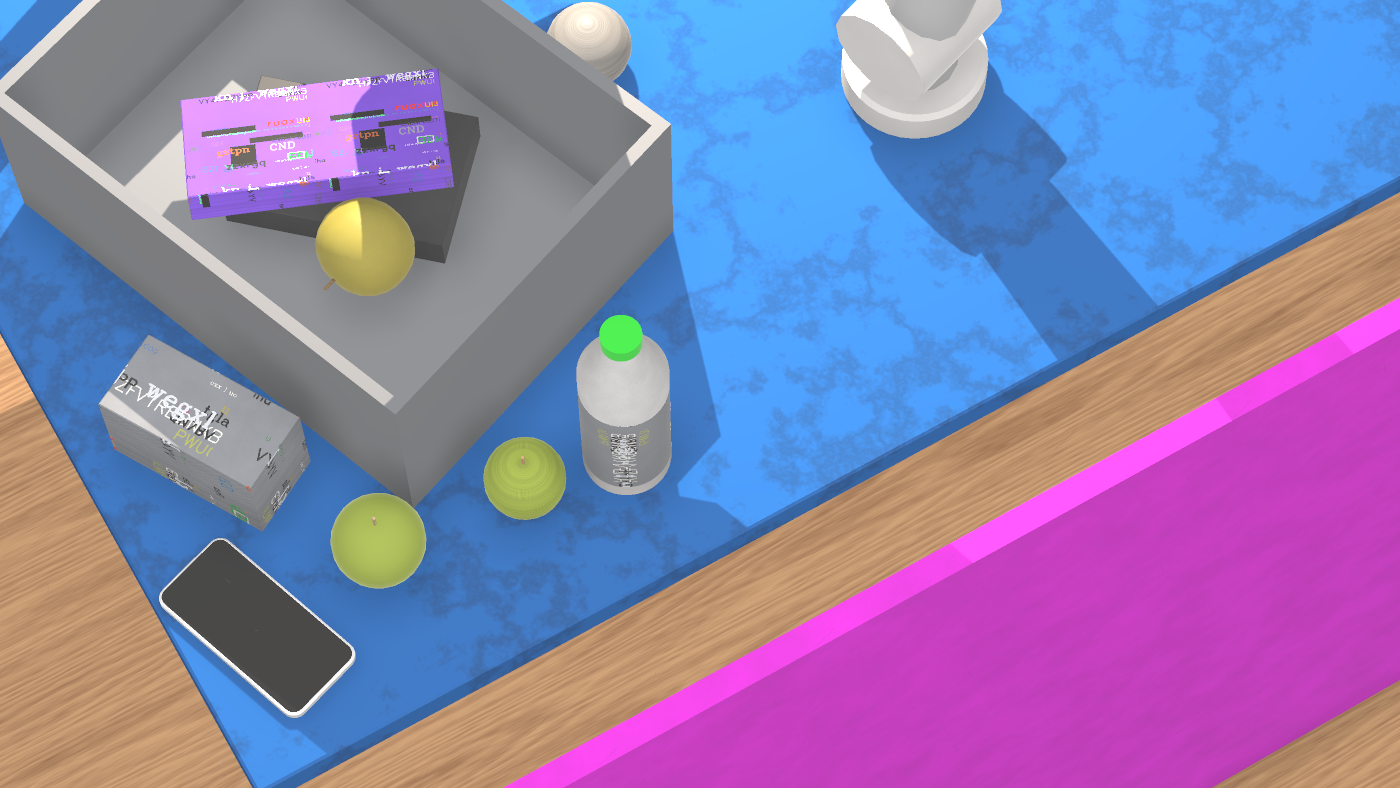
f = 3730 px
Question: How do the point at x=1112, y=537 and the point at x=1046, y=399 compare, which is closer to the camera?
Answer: The point at x=1112, y=537

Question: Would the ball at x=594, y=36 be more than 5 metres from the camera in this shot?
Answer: No

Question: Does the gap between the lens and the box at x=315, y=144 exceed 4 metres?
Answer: No

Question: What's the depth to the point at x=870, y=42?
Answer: 2.81 metres

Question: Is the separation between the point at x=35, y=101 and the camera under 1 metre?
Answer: No

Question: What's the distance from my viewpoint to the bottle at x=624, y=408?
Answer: 2.63 metres

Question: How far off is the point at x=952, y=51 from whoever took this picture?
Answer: 2.81 metres

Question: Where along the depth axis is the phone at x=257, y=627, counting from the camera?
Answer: 2.71 metres

